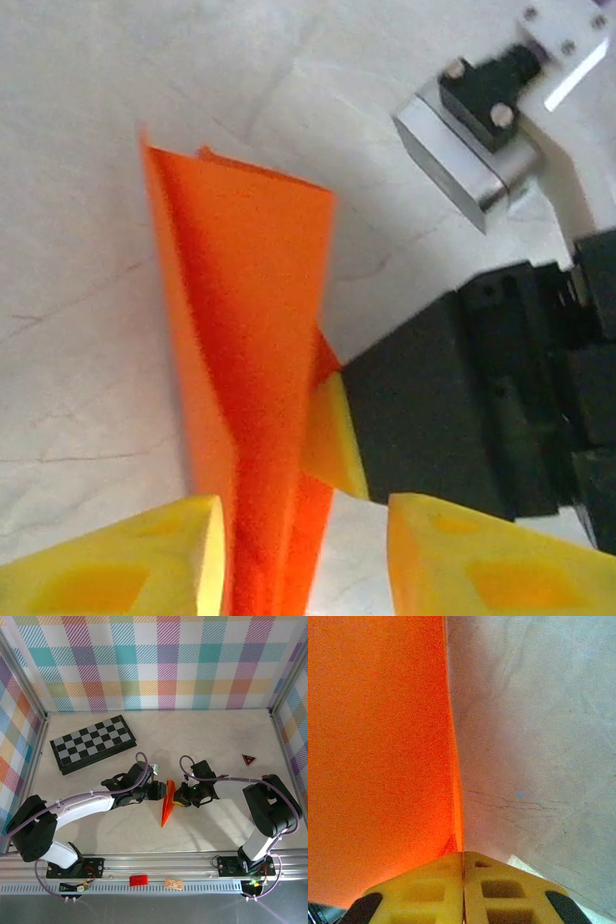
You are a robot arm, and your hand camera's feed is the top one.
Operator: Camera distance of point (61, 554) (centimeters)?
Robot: roughly 7.1 cm
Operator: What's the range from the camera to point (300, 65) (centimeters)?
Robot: roughly 22.8 cm
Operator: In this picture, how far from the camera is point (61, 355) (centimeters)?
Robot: roughly 17.4 cm
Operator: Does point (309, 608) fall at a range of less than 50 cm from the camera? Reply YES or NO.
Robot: YES
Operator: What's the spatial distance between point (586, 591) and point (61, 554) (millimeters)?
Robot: roughly 59 mm
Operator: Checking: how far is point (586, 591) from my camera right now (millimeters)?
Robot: roughly 64 mm
